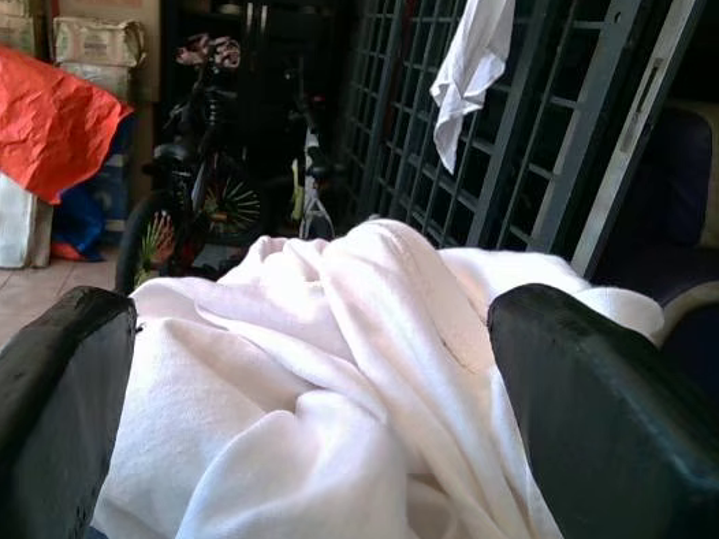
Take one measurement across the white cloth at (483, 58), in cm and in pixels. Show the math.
Actual size: about 10.9 cm
Opposite edges: (450, 46), (504, 66)
Size in the image = sqrt((504 - 450)^2 + (66 - 46)^2) = 58 px
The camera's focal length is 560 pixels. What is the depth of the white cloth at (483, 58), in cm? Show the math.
Distance from the camera = focal length * actual size / size in the image = 560 * 10.9 / 58 = 105.2 cm
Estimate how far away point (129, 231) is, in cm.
131.3
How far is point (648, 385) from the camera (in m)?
0.066
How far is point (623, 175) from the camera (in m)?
1.034
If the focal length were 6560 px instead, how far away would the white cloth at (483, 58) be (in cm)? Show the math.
Distance from the camera = focal length * actual size / size in the image = 6560 * 10.9 / 58 = 1232.8 cm
